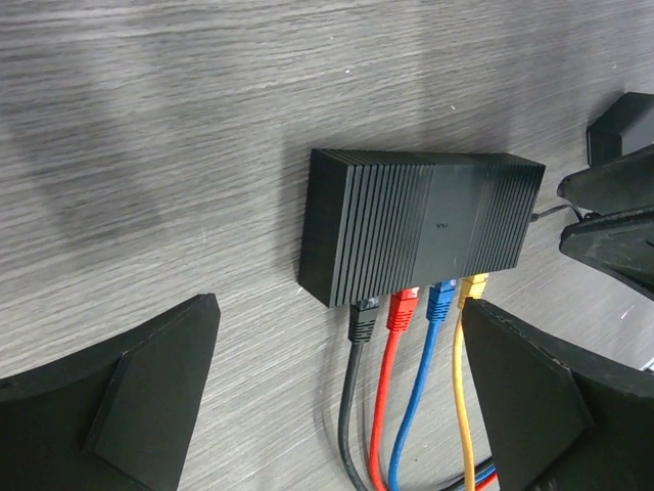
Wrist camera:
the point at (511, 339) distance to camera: 0.10 meters
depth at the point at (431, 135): 0.23 meters
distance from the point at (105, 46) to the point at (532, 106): 0.23 meters
